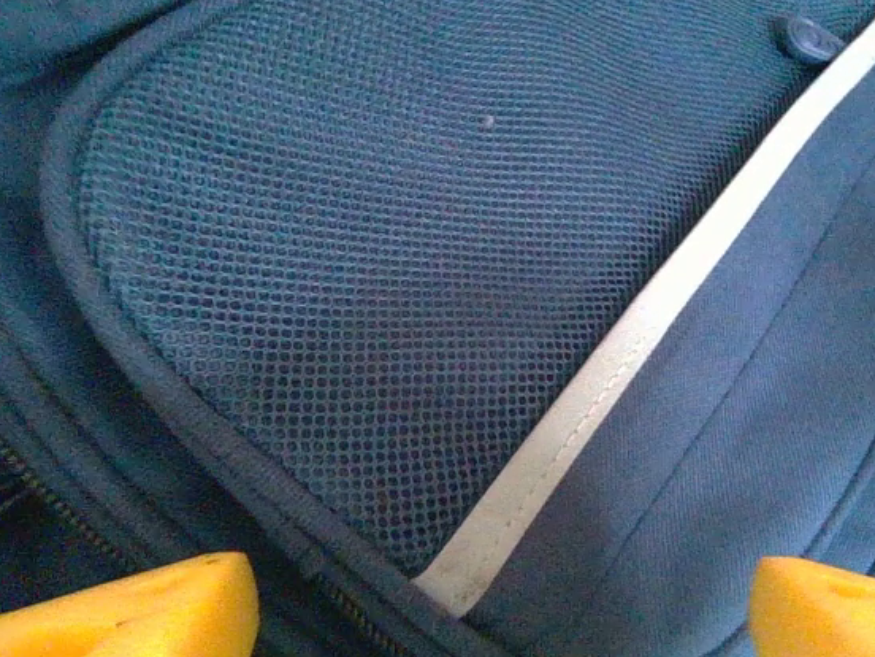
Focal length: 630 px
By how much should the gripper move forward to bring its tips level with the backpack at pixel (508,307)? approximately 4 centimeters
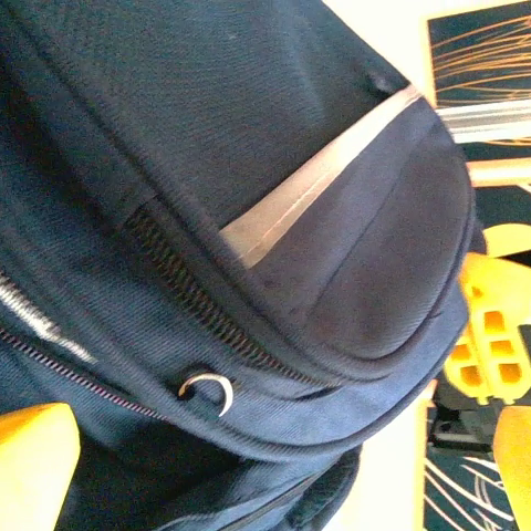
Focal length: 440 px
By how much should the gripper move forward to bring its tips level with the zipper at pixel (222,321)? approximately 2 centimeters
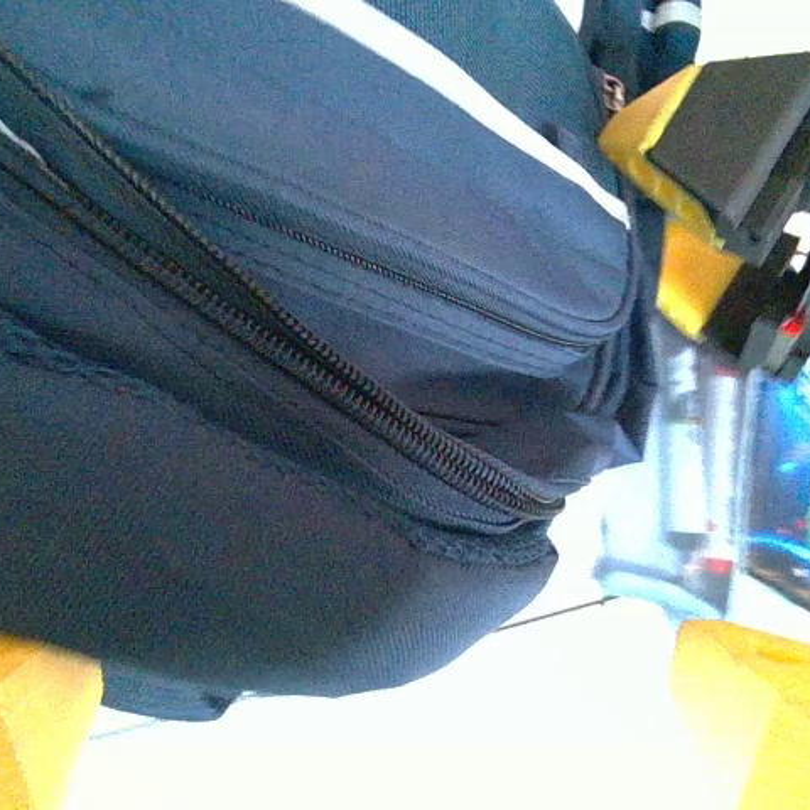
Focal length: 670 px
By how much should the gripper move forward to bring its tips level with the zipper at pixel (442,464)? approximately 4 centimeters
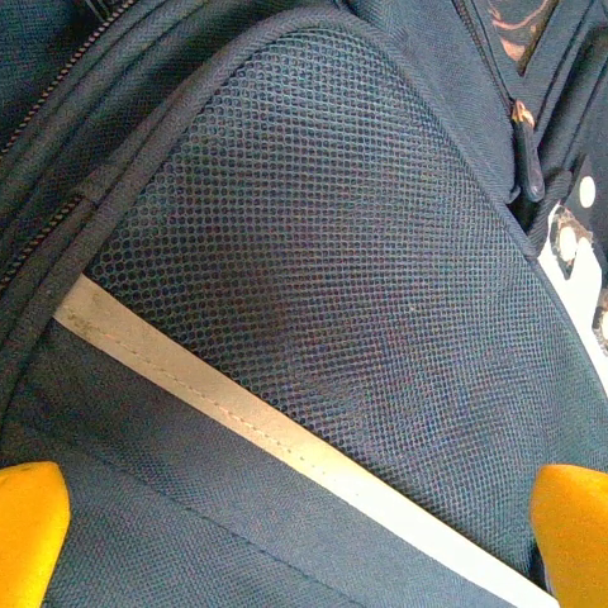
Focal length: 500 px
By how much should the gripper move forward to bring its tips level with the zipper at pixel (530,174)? approximately 12 centimeters
